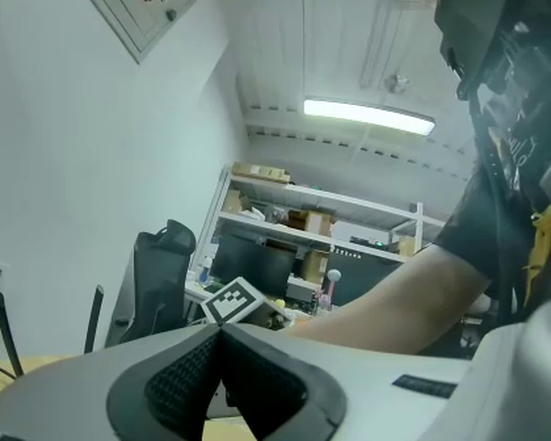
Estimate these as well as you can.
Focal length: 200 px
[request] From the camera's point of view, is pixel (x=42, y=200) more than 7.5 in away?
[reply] yep
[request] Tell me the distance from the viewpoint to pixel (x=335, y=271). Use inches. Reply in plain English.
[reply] Measured from the camera, pixel (x=335, y=271) is 50.6 in away.
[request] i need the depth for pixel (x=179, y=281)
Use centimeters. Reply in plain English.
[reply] The distance from the camera to pixel (x=179, y=281) is 105.7 cm.
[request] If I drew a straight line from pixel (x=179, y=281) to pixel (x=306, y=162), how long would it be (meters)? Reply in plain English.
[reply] The distance of pixel (x=179, y=281) from pixel (x=306, y=162) is about 2.230 m.
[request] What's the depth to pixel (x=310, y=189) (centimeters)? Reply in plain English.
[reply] Measured from the camera, pixel (x=310, y=189) is 192.9 cm away.
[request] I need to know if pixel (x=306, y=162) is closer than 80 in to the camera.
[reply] nope
